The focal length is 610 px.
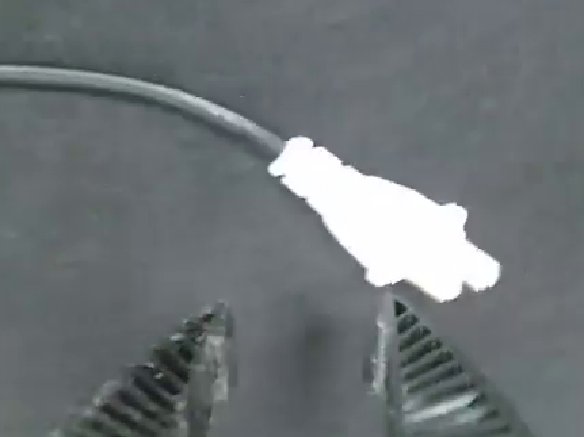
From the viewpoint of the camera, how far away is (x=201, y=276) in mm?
154

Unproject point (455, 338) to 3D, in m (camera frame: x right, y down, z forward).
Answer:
(0.047, 0.035, 0.177)

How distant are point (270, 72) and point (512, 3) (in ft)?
0.18

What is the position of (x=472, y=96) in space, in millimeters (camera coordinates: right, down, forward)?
(42, -28, 147)

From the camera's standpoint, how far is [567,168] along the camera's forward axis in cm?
15.9

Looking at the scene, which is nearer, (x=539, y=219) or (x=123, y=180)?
(x=123, y=180)

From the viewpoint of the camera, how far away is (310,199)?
0.492 feet

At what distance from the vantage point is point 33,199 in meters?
0.14

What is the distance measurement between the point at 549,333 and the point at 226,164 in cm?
10.9

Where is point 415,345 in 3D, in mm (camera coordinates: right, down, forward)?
(23, 23, 113)

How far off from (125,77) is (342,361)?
0.10 meters

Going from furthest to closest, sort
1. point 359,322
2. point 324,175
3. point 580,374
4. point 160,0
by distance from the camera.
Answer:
point 580,374
point 359,322
point 324,175
point 160,0

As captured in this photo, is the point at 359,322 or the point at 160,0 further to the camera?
the point at 359,322

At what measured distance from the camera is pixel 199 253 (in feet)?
0.49

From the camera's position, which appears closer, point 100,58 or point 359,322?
point 100,58

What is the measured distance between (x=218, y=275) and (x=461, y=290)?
6.7 centimetres

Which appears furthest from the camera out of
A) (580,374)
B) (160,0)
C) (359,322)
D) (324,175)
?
(580,374)

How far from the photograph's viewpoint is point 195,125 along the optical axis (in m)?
0.14

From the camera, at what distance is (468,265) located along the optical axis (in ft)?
0.53

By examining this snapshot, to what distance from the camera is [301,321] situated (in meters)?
0.17

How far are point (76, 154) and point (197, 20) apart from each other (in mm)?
39

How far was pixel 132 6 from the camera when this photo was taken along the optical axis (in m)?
0.12

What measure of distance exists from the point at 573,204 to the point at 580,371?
5.9cm
